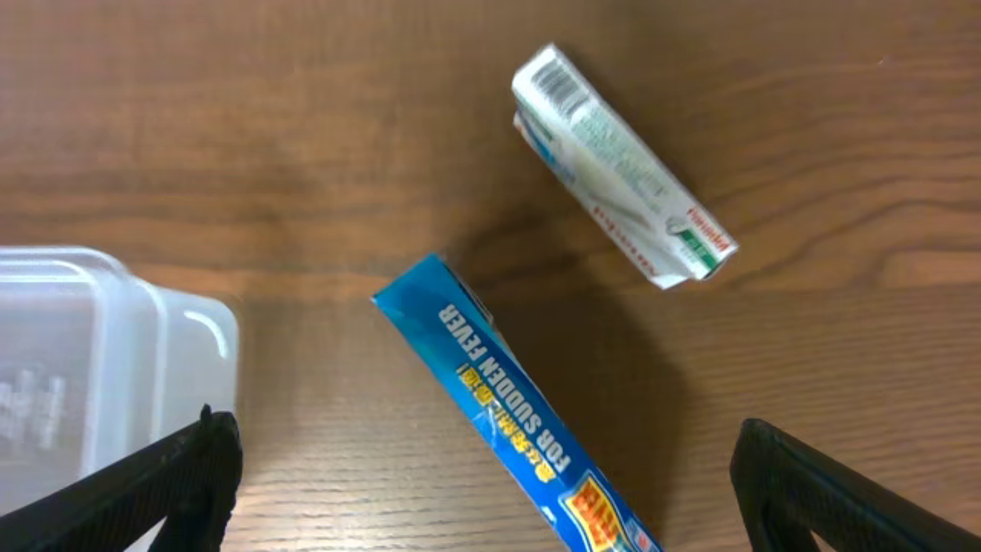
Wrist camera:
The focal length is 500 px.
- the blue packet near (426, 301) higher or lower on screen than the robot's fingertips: higher
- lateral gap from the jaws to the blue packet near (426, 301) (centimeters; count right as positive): -1.8
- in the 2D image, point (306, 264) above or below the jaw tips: above
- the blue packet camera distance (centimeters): 15.3
